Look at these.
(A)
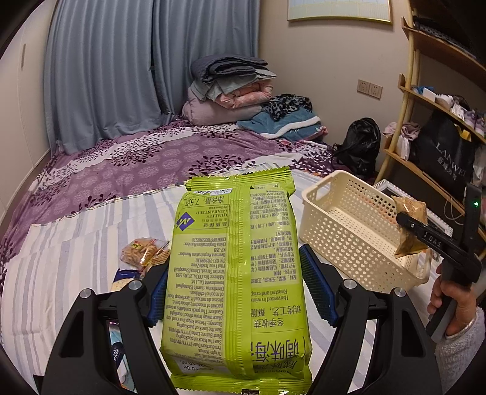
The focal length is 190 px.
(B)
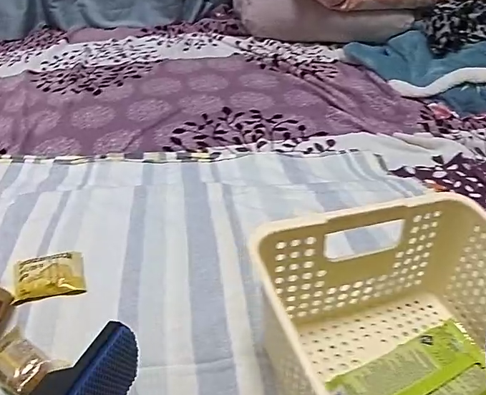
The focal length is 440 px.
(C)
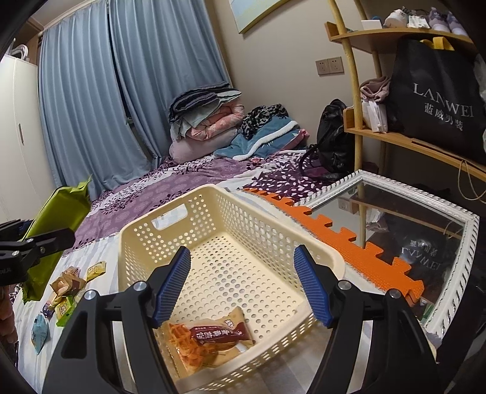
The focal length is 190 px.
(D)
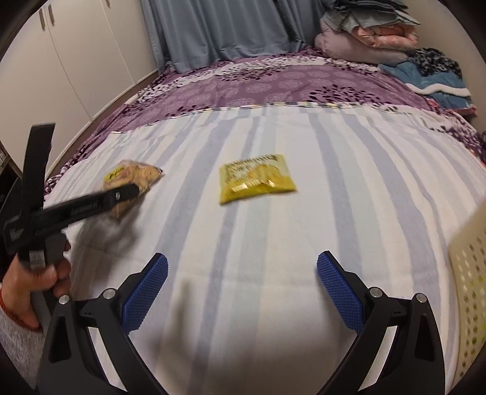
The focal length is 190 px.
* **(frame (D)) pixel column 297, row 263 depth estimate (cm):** 13
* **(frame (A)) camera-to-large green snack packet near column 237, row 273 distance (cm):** 8
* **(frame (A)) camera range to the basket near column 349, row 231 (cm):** 26
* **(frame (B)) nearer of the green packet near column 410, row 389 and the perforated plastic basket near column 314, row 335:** green packet
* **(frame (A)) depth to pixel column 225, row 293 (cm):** 8
